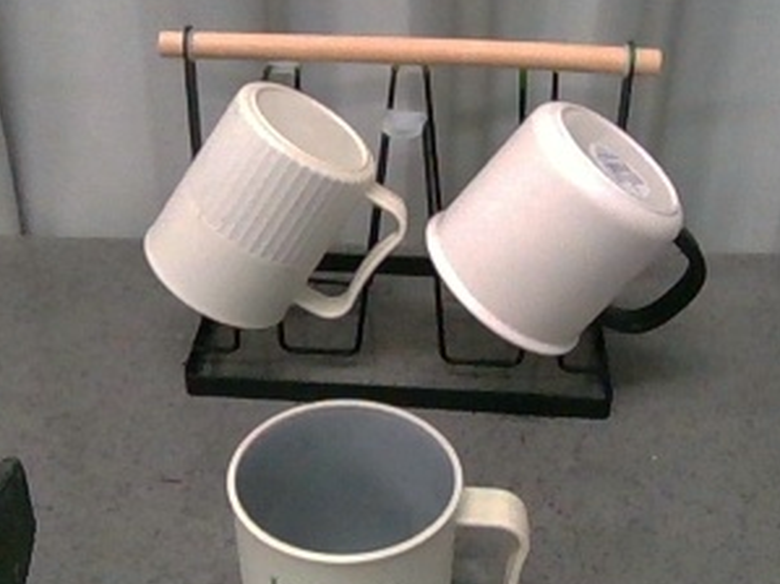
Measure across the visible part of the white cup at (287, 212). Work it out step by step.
Actual span ≈ 11.5 cm
Edges: (217, 319), (346, 125)
Span in the image = √((346 − 217)² + (319 − 125)²) = 233 px
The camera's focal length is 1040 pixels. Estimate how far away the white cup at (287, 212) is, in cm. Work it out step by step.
Depth = focal length × actual span ÷ span in the image = 1040 × 11.5 ÷ 233 = 51.3 cm
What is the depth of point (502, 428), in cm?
54.0
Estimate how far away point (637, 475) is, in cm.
50.9
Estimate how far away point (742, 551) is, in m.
0.47
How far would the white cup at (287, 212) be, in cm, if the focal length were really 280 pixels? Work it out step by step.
Depth = focal length × actual span ÷ span in the image = 280 × 11.5 ÷ 233 = 13.8 cm
